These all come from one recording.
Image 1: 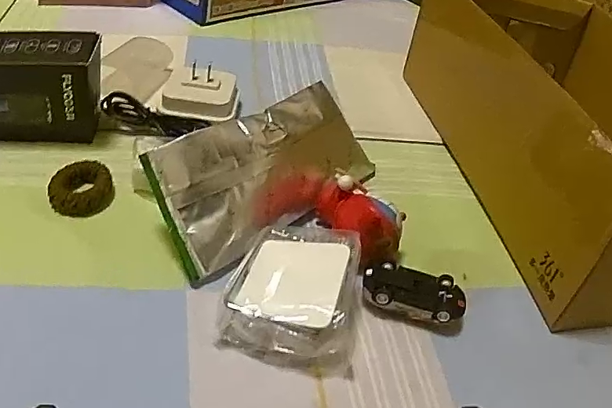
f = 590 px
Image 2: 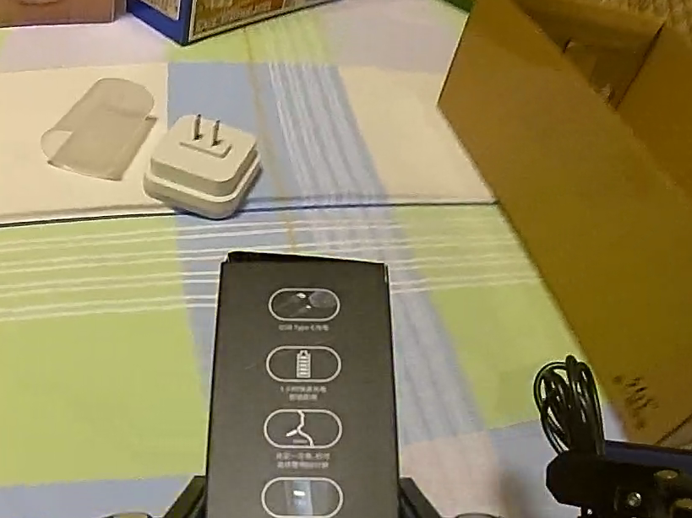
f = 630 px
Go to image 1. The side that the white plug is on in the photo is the left.
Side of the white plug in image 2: left.
